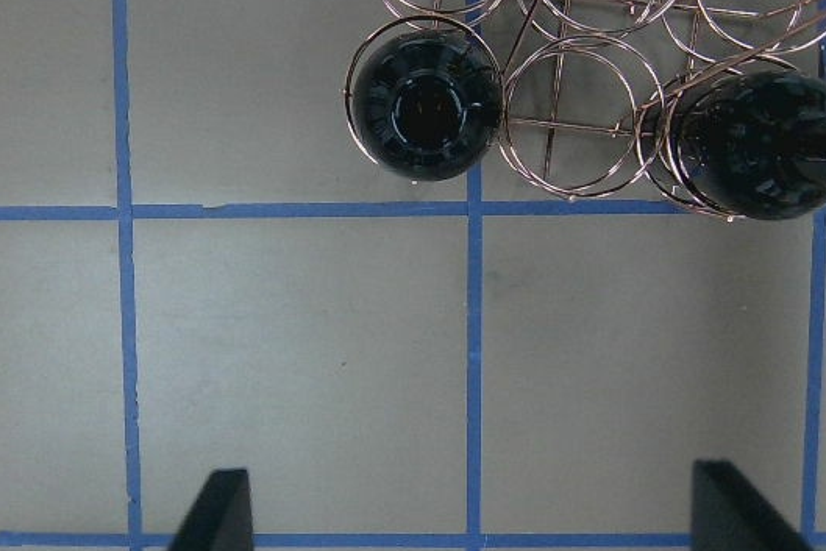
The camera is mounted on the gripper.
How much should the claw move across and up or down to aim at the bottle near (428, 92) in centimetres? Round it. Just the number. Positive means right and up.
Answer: [-1, +9]
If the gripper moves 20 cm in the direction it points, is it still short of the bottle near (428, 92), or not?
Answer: No
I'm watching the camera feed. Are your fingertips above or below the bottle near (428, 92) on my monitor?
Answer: Below
